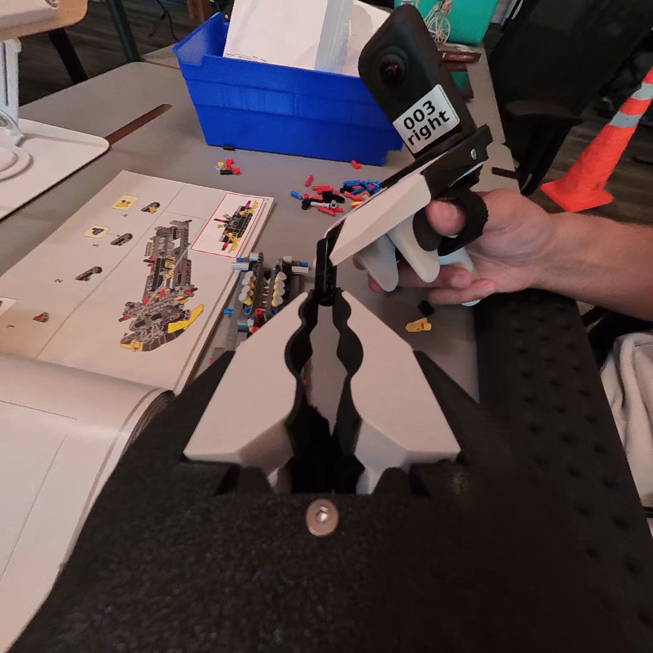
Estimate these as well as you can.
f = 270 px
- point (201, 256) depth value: 0.28 m
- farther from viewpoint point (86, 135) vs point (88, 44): Point (88, 44)
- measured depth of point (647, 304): 0.26 m
